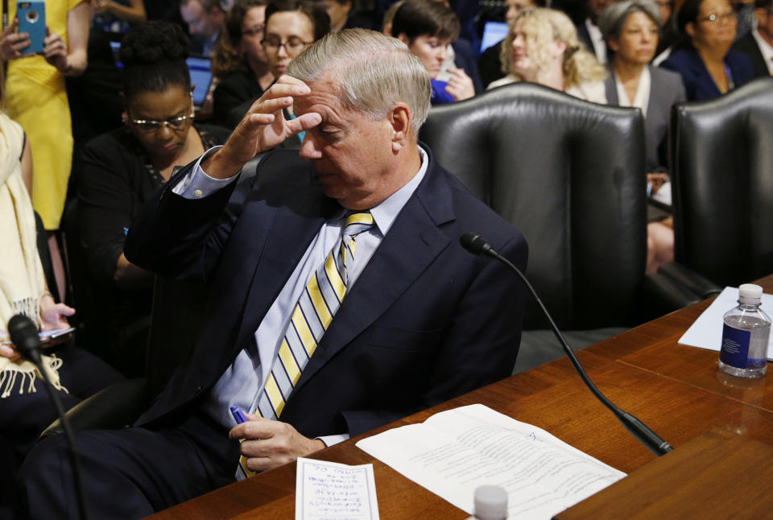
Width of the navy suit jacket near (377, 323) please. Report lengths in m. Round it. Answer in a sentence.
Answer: The span of the navy suit jacket near (377, 323) from edge to edge is 0.5m.
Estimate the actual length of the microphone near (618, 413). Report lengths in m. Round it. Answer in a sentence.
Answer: Judging from the image, the microphone near (618, 413) is about 0.4m long.
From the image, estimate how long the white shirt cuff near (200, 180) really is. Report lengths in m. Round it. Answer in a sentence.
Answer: The actual length of the white shirt cuff near (200, 180) is close to 0.1m.
